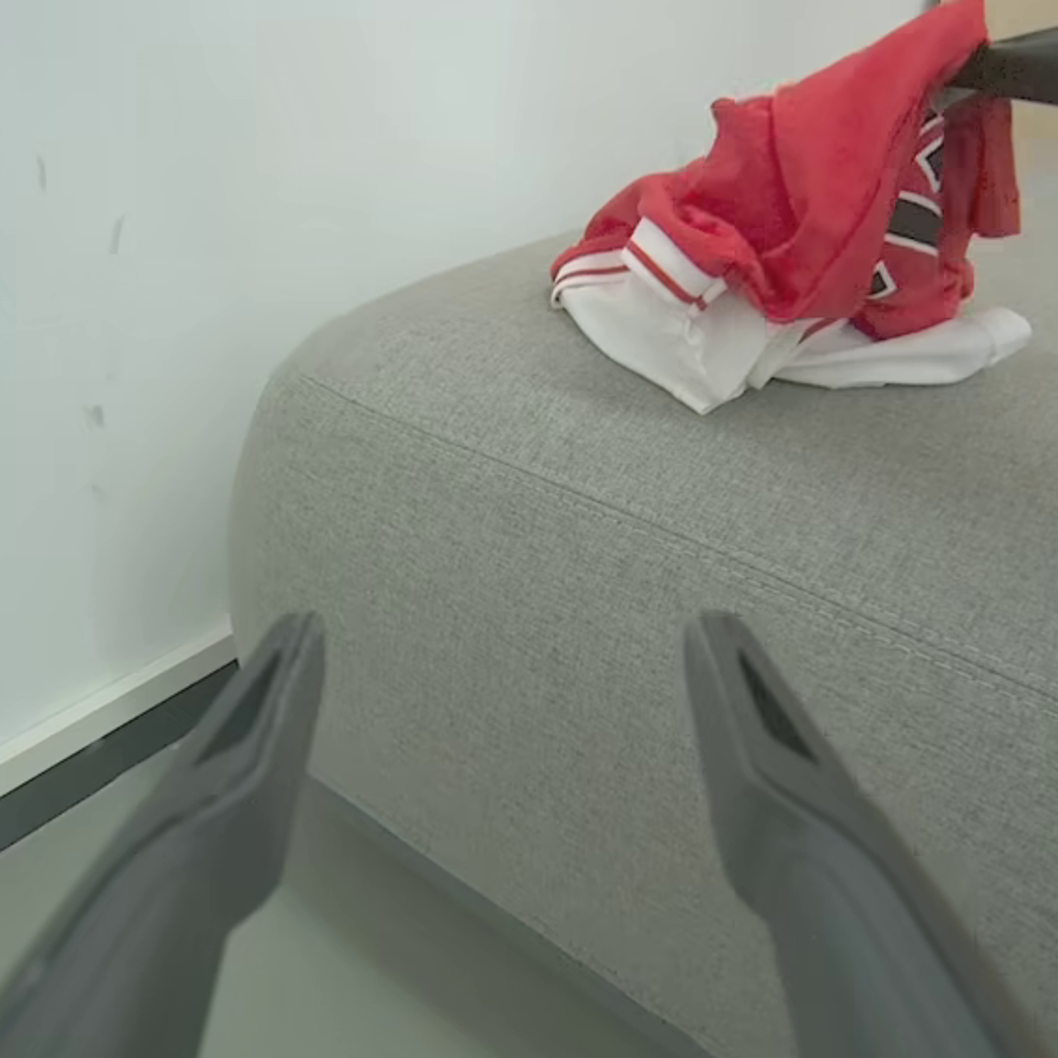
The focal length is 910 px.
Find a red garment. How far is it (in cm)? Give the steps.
Location: (832, 204)
Opposite edges: (753, 100), (846, 316)
Size in the image = sqrt((846 - 753)^2 + (316 - 100)^2) = 235 px
Actual size ≈ 8.6 cm
Distance from the camera = focal length * actual size / size in the image = 910 * 8.6 / 235 = 33.3 cm
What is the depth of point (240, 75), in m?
0.499
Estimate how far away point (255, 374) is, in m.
0.591
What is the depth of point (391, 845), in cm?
49.2
